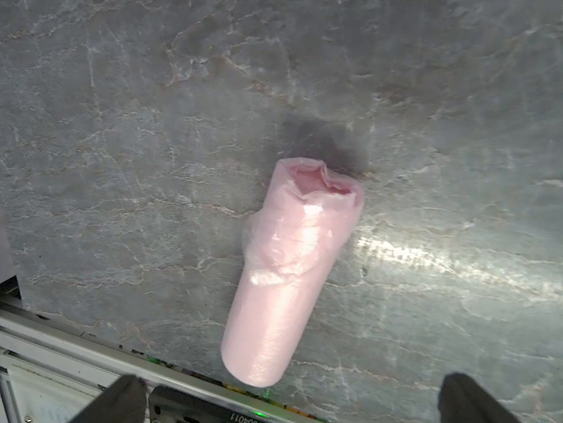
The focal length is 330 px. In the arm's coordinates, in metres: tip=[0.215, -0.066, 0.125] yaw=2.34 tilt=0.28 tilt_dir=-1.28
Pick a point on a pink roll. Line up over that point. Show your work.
Pink roll: at (305, 219)
Spot straight below the gripper: (321, 262)
Gap right in the image ≈ -0.007 m
Gap up in the image ≈ 0.024 m
Image right, in the arm's axes = (cos(yaw), sin(yaw)) = (cos(2.34), sin(2.34)) = (-0.696, 0.718)
Image up, in the arm's axes = (-sin(yaw), cos(yaw)) = (-0.718, -0.696)
Move = gap right · image right + gap up · image up = -0.007 · (-0.696, 0.718) + 0.024 · (-0.718, -0.696) = (-0.012, -0.022) m
Goal = tip + move = (0.215, -0.066) + (-0.012, -0.022) = (0.203, -0.088) m
Length of the move = √((-0.012)² + (-0.022)²) = 0.025 m
Lined up before the move (within 0.02 m)? 0.025 ≥ 0.02, so no
